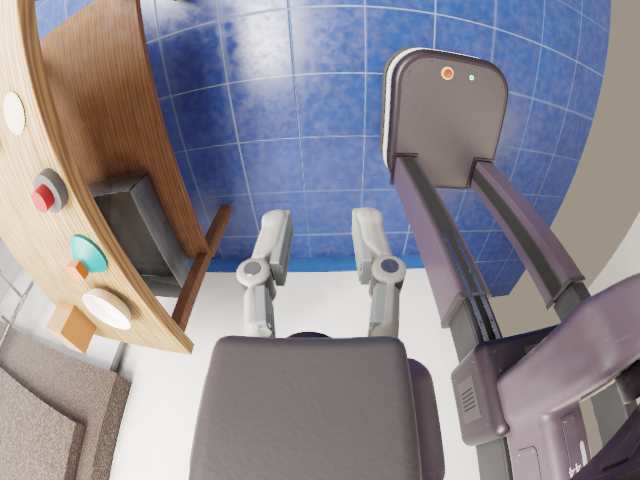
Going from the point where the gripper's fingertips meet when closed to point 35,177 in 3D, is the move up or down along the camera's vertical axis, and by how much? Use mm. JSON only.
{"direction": "up", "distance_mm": 129}

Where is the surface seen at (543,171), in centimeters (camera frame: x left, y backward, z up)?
(-137.0, -120.2, 42.0)

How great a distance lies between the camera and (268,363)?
3.6 centimetres

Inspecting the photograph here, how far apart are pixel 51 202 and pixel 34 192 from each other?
4.8cm

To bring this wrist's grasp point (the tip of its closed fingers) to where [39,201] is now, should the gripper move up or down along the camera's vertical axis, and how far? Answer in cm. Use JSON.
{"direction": "up", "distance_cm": 7.7}

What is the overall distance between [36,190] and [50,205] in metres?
0.05

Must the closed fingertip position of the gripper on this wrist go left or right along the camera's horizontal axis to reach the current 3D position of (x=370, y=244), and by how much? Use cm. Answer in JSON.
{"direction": "right", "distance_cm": 1.9}

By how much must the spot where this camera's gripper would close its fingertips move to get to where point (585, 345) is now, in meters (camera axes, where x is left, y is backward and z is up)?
(-0.256, -0.032, -0.104)

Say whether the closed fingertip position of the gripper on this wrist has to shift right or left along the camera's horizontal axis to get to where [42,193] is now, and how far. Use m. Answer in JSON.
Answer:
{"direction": "left", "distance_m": 0.559}

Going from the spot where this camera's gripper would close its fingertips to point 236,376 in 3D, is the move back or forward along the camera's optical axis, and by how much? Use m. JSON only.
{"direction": "back", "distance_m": 0.086}

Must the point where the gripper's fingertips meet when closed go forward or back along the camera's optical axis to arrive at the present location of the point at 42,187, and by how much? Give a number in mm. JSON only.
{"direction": "forward", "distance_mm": 207}

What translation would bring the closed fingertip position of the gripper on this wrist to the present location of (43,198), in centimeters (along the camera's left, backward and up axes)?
(55.6, -20.6, 8.1)

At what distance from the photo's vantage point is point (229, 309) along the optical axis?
1.44 meters

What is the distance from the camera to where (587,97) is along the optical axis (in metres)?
0.83

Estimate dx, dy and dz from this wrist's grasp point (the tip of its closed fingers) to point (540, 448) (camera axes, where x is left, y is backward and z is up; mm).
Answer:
(-270, -54, -258)

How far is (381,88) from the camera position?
39.82 inches

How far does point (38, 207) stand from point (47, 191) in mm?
50

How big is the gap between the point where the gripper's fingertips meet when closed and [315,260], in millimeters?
1581

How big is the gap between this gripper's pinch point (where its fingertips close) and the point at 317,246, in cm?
152.9

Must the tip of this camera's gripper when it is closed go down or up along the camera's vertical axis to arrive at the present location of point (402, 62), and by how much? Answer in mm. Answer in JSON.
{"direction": "up", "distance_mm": 584}
